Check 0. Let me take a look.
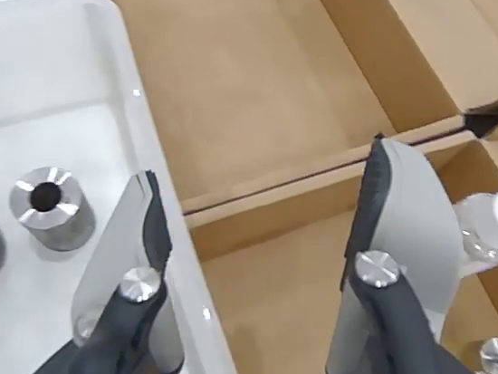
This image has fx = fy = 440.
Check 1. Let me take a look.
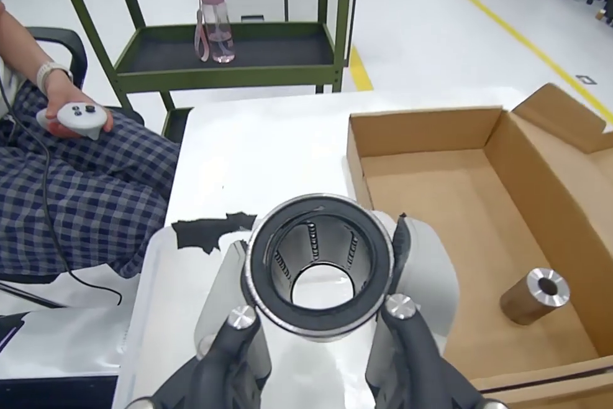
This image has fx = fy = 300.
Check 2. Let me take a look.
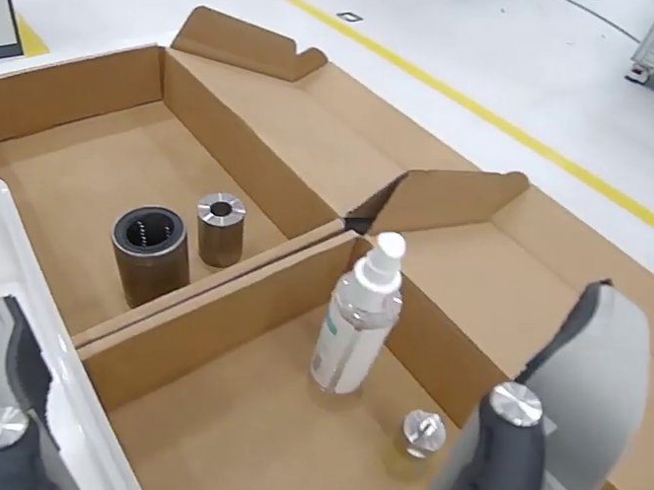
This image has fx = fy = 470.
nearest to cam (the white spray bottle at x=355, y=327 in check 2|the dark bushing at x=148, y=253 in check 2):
the white spray bottle
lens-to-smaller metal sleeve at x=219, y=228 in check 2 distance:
14.7 inches
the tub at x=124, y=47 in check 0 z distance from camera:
9.7 inches
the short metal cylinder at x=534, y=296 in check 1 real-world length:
2.5 inches
